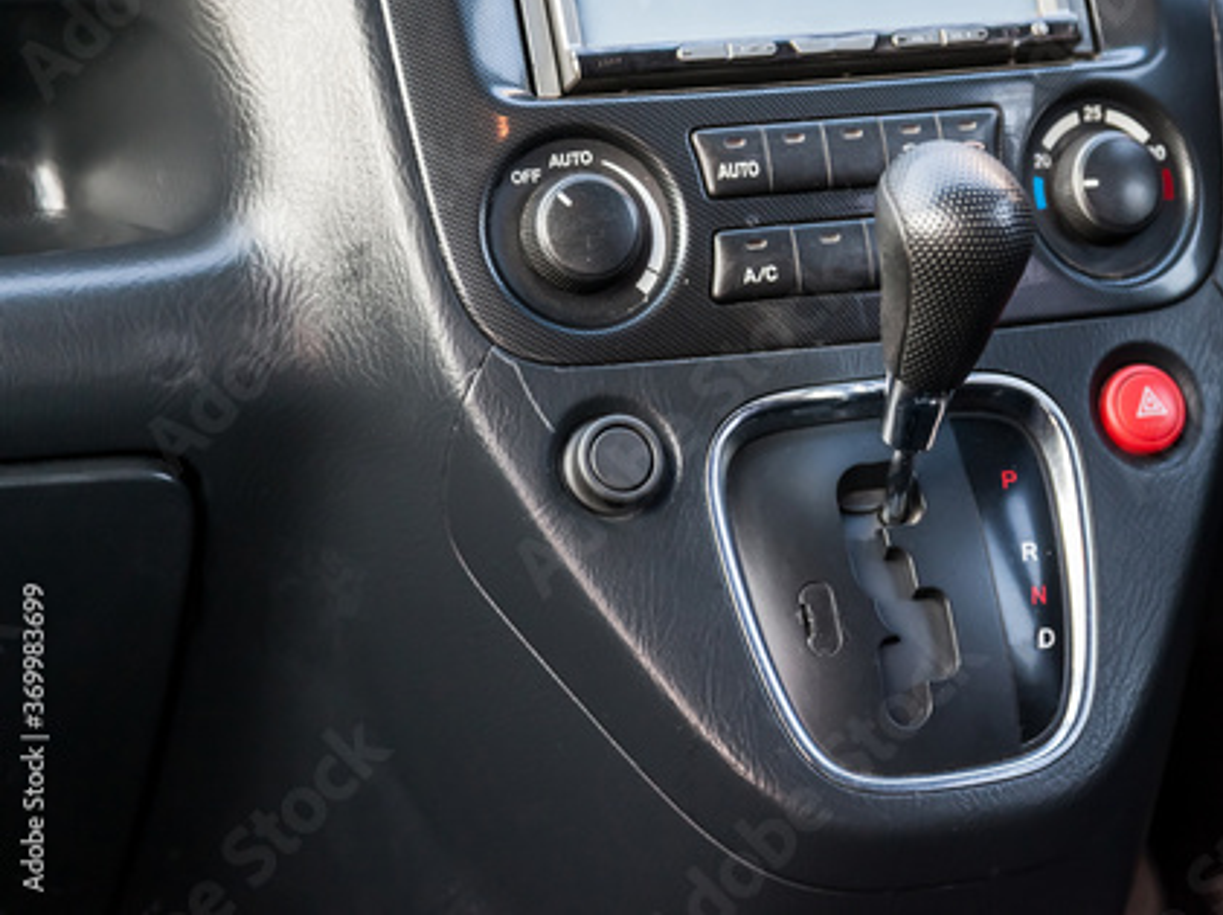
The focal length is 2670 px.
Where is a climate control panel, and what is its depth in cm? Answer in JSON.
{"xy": [823, 219], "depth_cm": 85.4}
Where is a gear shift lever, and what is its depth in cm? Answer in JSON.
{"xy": [942, 286], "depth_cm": 77.2}
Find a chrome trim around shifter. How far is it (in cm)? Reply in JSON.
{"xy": [1070, 544], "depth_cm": 88.0}
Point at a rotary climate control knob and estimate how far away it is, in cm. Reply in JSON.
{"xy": [579, 233], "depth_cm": 83.2}
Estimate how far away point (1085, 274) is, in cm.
89.2
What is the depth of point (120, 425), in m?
0.842
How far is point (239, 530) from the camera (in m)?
0.867
